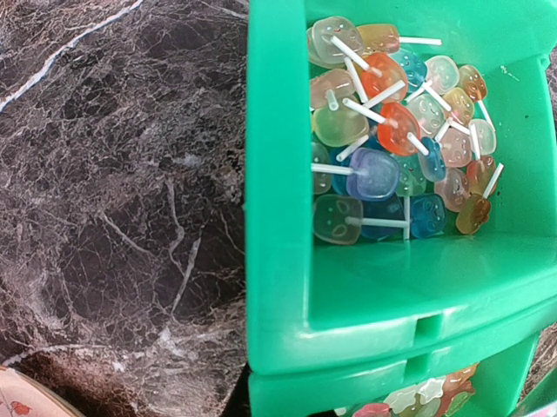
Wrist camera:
Query: What is the distance between the camera and point <211, 102> (cm)?
Result: 14.7 cm
Query: What is the distance between the camera and point <179, 135> (cm)?
Result: 14.7 cm
Query: What is the distance between the camera and point <409, 141> (cm)?
Result: 11.4 cm
Query: What is the distance between the camera and point <203, 379> (cm)?
Result: 15.3 cm
Query: What is the distance between the camera and point <220, 178> (cm)?
Result: 14.9 cm
Query: What is the distance between the camera and point <232, 68> (cm)?
Result: 14.6 cm
Query: Estimate how far point <179, 135> lies from point <18, 205> in the physical scene. Give it in cm.
Result: 12.1 cm
